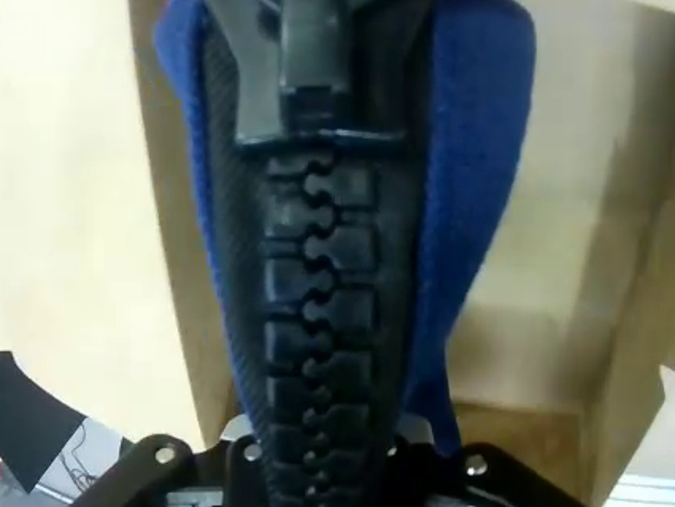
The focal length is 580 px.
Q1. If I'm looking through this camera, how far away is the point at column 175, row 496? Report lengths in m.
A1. About 0.099 metres.

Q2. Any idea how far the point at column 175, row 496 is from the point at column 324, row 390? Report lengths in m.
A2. Estimated: 0.045 metres.

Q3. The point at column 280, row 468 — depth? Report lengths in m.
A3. It's about 0.083 metres away.

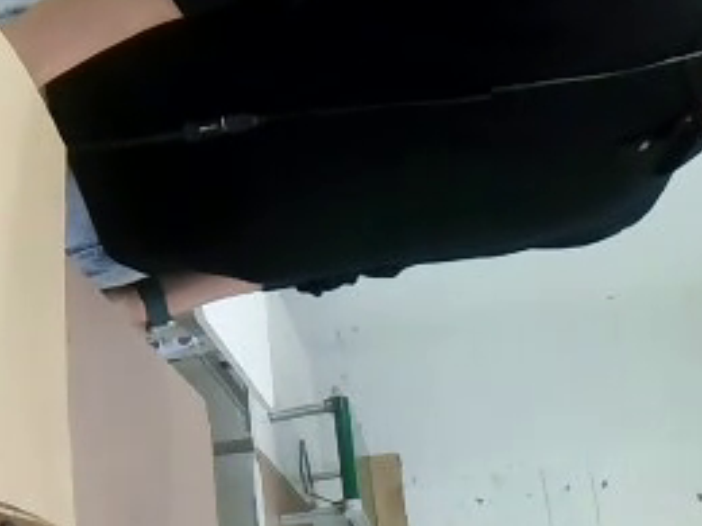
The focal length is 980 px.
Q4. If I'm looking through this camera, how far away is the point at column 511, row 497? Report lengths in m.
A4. About 3.607 metres.

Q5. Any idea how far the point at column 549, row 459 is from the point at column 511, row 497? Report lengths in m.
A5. Estimated: 0.209 metres.

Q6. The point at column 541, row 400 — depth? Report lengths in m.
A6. It's about 3.758 metres away.

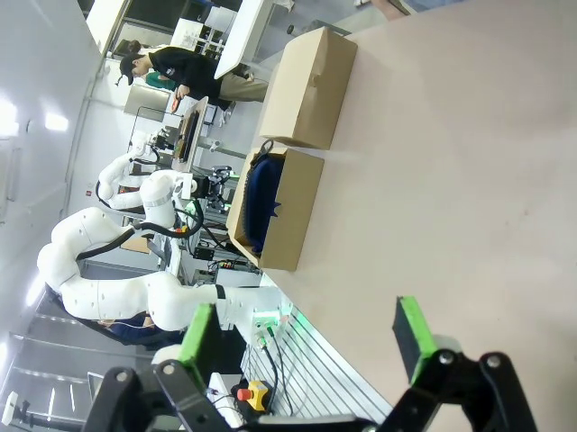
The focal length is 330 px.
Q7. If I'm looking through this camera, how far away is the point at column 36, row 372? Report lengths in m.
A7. About 2.363 metres.

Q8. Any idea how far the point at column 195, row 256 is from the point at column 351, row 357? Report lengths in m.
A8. Estimated: 2.210 metres.

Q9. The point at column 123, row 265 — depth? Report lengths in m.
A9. It's about 4.272 metres away.

